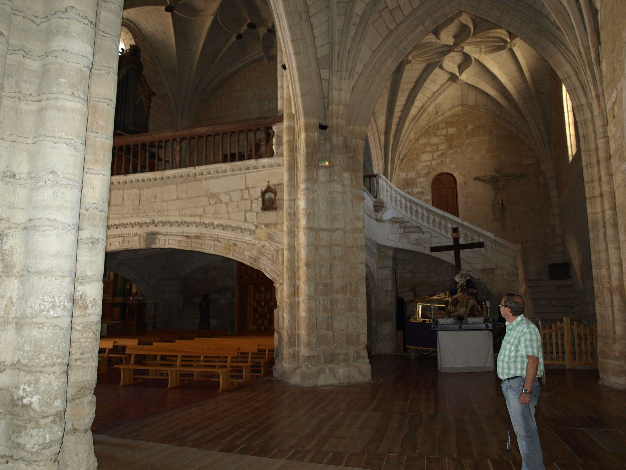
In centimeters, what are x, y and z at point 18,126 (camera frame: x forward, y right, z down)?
(271, -175, -64)

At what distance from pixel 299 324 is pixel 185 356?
270 cm

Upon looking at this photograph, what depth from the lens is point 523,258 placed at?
45.4 feet

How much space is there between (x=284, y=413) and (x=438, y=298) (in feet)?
19.9

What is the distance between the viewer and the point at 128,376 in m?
7.43

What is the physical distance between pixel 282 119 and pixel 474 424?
5913mm

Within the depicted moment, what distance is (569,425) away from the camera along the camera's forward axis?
4.51 metres

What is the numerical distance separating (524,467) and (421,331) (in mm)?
7108

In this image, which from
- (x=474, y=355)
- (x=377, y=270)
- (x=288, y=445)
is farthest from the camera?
(x=377, y=270)

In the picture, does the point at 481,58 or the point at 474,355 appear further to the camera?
the point at 481,58

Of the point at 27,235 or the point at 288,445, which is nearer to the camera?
the point at 27,235

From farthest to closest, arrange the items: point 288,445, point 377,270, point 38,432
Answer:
point 377,270 → point 288,445 → point 38,432

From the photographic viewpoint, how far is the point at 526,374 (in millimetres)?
2795

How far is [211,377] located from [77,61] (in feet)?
21.8

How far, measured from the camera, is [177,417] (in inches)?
199

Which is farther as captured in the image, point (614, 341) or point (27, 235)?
point (614, 341)

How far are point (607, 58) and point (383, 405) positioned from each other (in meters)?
5.65

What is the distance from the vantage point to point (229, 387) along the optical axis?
684 centimetres

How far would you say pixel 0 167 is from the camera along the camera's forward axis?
2.65 metres

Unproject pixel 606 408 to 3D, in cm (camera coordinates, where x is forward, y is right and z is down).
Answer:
(530, 341, 201)

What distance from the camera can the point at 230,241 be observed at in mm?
8117

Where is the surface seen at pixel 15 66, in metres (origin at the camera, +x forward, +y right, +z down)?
(2.74, -1.78, -1.01)

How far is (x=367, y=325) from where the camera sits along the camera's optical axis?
36.8 ft
